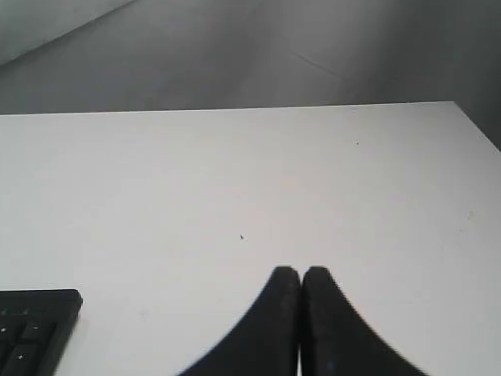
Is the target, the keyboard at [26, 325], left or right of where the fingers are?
Left

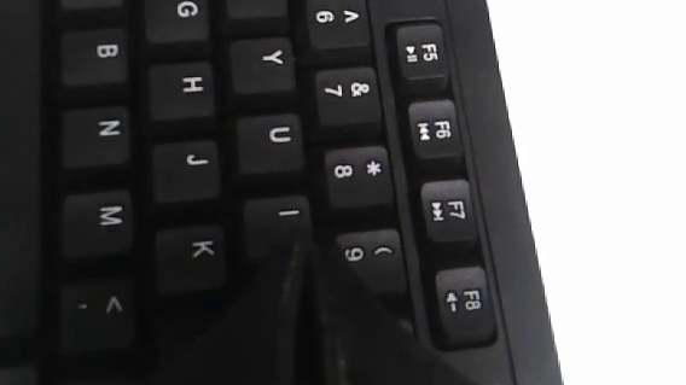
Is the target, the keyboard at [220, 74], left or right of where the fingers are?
Left

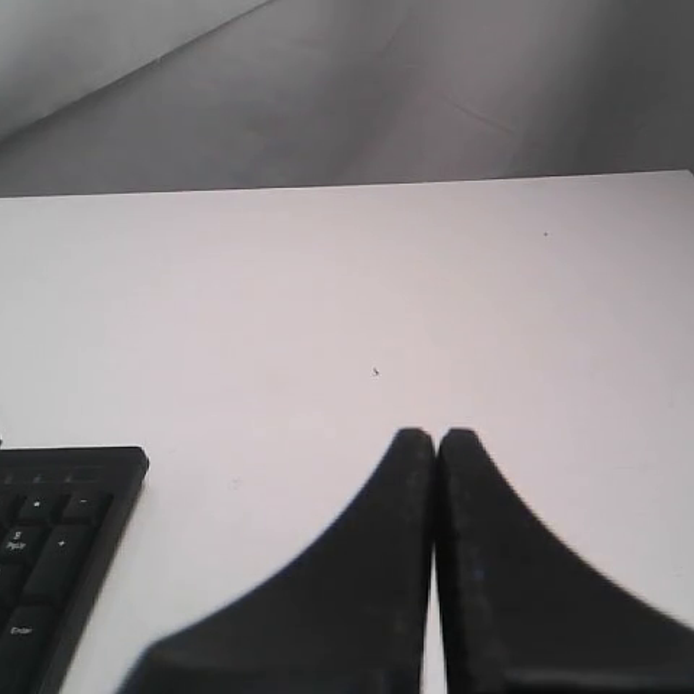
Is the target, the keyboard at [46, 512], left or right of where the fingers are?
Left

